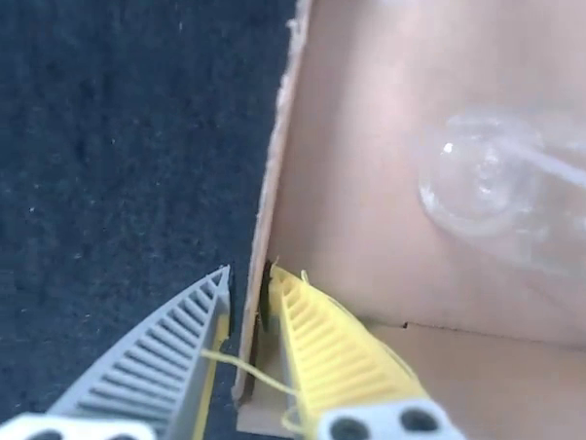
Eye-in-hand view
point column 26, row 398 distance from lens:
151 millimeters
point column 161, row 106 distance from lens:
133 millimeters
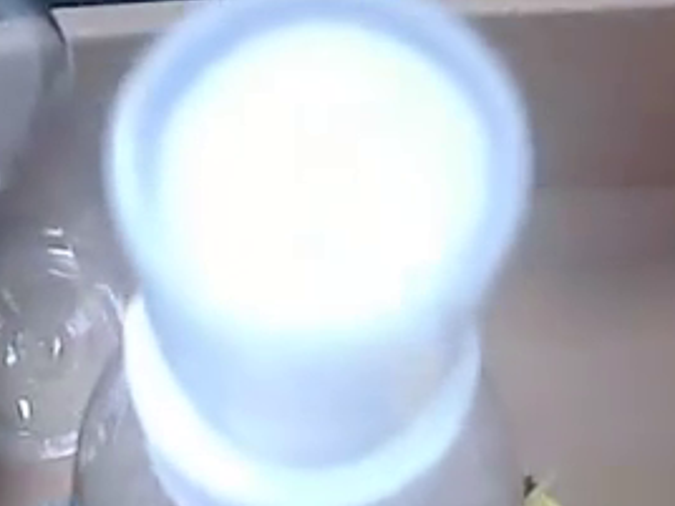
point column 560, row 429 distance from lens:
200 millimeters
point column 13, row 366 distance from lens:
157 millimeters
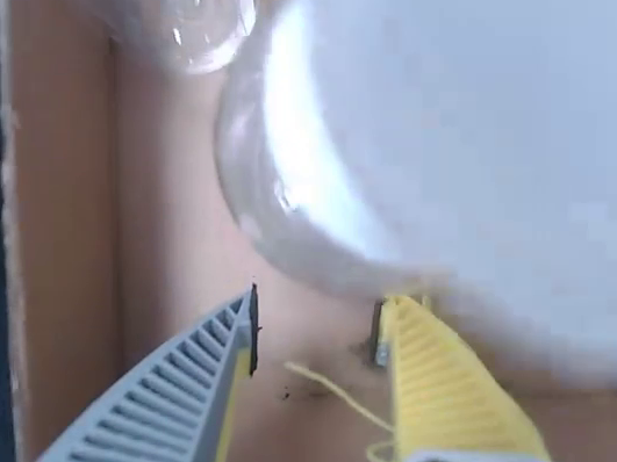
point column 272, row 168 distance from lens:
154 millimeters
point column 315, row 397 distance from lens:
162 millimeters
